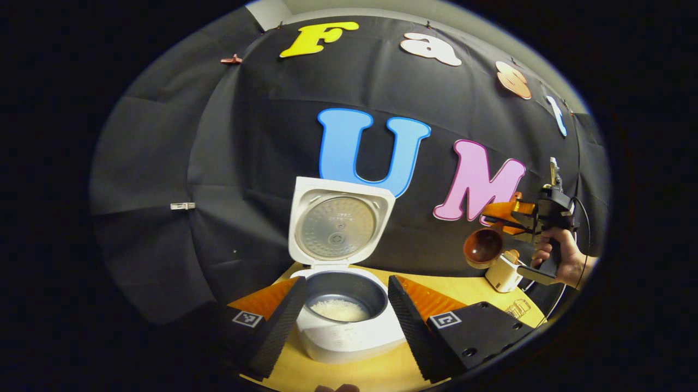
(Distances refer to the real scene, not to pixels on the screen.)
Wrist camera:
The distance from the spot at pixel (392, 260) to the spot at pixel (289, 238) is 45 cm.
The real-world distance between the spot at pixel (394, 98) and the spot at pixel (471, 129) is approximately 27 cm.
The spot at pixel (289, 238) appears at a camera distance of 37 cm.
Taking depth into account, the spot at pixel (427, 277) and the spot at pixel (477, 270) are 29 cm apart.
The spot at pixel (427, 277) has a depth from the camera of 67 cm.
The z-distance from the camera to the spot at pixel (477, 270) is 63 cm.
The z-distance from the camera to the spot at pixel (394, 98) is 43 cm.
